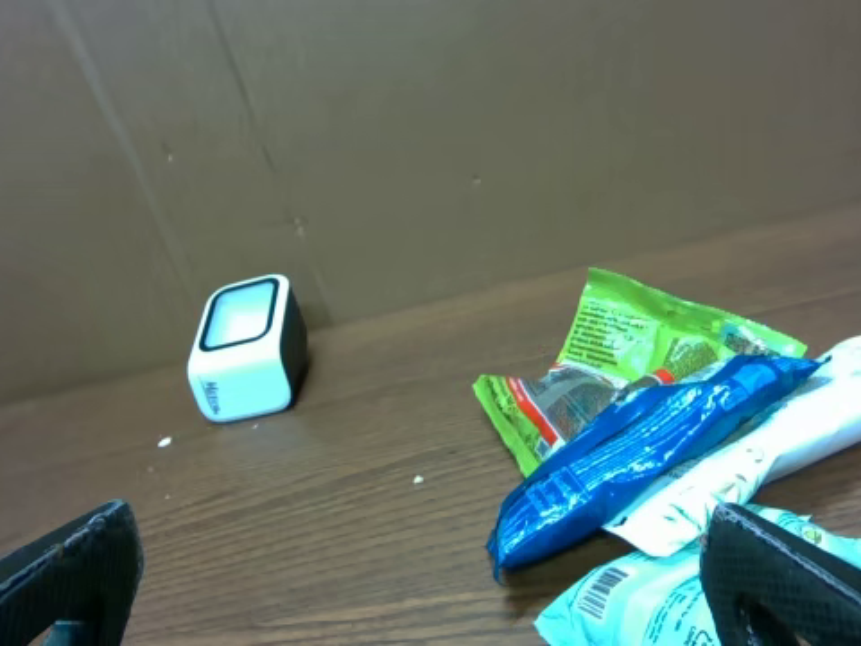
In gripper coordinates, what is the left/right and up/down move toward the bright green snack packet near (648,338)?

Right by 15.0 cm, down by 9.9 cm

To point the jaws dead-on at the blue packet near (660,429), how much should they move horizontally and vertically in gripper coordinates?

Right by 11.9 cm, down by 9.7 cm

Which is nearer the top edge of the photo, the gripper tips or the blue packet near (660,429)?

The blue packet near (660,429)

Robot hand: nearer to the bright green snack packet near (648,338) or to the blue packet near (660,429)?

The blue packet

